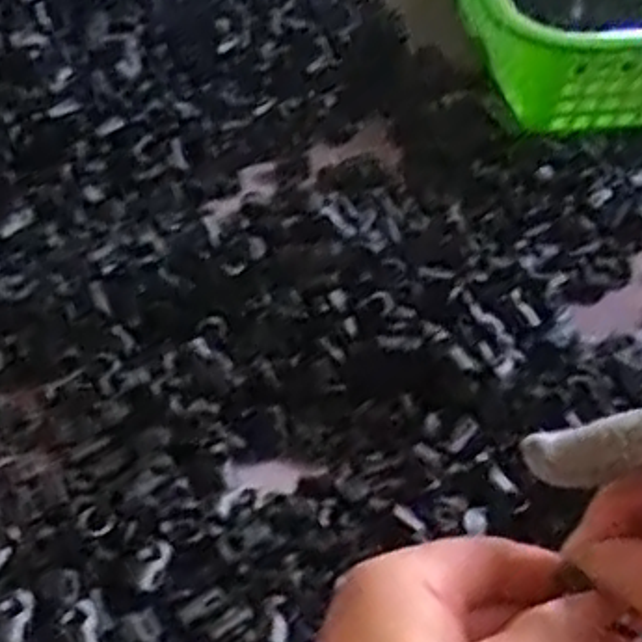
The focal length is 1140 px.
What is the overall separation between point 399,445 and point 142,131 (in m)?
0.239

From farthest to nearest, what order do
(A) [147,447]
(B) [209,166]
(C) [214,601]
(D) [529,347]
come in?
(B) [209,166] > (D) [529,347] > (A) [147,447] > (C) [214,601]

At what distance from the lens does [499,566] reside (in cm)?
35.0

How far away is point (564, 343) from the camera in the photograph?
502 millimetres

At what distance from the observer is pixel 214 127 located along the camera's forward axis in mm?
629

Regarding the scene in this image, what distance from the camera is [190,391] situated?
18.44 inches

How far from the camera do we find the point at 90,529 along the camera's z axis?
1.345ft

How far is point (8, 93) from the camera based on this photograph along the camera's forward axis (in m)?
0.588

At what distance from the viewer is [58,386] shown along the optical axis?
0.482 meters

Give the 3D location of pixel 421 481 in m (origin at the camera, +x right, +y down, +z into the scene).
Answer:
(0.039, 0.062, 0.441)

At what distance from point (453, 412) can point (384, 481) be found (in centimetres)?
4.4

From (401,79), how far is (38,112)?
0.208 metres

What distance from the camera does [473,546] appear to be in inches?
13.75

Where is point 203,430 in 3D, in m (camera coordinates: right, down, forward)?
(-0.047, 0.044, 0.458)

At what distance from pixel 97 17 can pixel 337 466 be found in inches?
12.16

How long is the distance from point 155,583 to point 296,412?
0.103 m

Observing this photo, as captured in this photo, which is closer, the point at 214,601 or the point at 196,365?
the point at 214,601

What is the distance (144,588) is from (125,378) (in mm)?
101

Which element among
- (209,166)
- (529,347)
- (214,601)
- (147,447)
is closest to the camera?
(214,601)

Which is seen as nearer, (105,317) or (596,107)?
(105,317)

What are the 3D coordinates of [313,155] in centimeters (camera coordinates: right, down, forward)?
(-0.4, -9.0, 62.2)

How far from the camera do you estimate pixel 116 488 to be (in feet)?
1.451

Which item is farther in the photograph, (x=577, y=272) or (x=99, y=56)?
(x=99, y=56)
